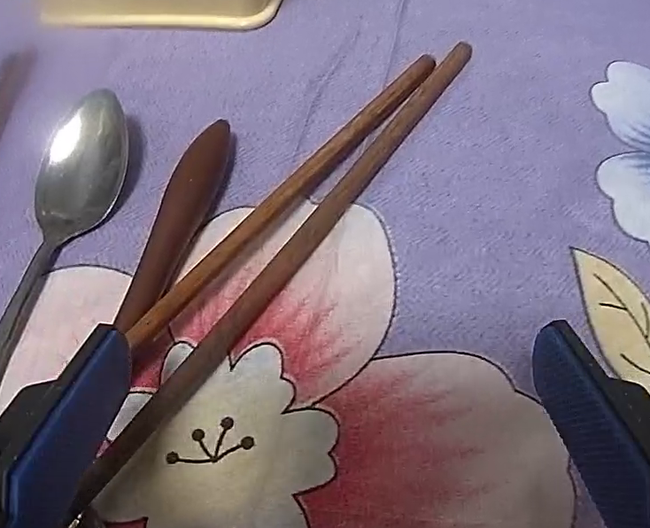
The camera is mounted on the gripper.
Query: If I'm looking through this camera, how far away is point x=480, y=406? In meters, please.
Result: 0.134
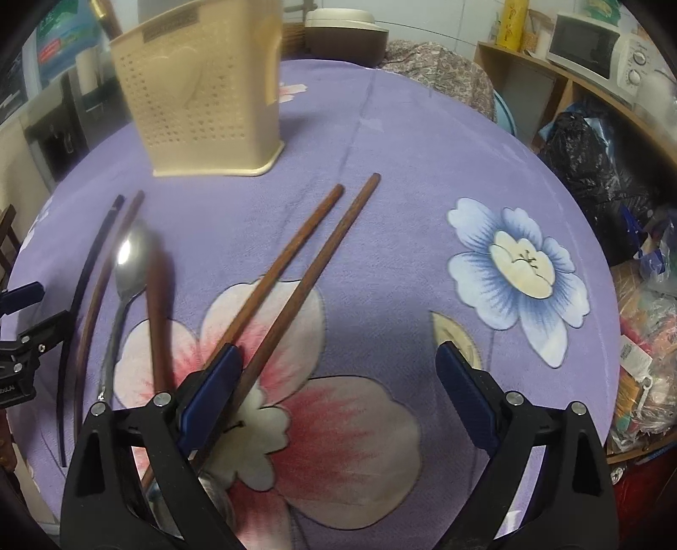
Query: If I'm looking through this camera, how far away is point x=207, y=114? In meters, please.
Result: 0.151
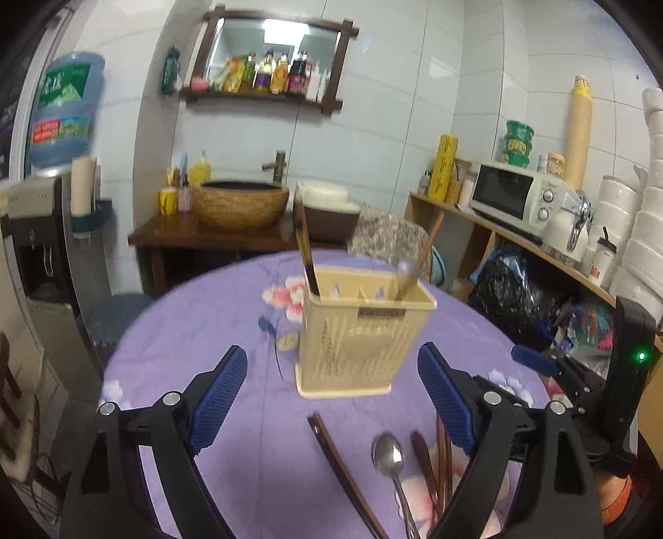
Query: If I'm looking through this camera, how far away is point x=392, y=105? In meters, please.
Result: 1.091
